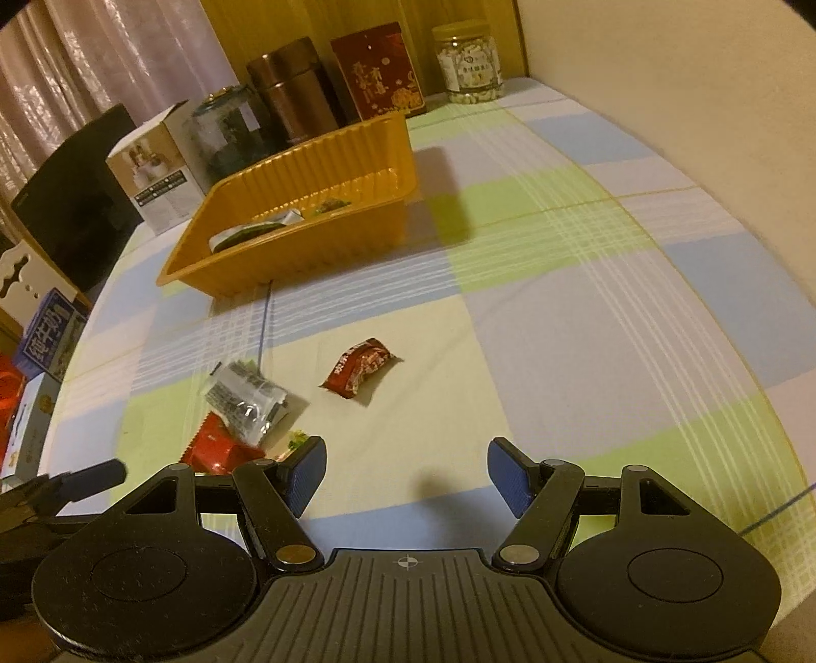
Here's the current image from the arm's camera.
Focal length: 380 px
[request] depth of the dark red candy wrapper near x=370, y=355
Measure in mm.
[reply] About 256 millimetres
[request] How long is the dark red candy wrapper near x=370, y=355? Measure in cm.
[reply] About 4.7 centimetres
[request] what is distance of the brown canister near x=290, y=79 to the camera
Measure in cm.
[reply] About 43.7 centimetres
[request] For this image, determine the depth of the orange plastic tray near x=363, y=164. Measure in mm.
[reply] About 427 millimetres
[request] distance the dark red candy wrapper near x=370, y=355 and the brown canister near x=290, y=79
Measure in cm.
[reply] About 47.0 centimetres
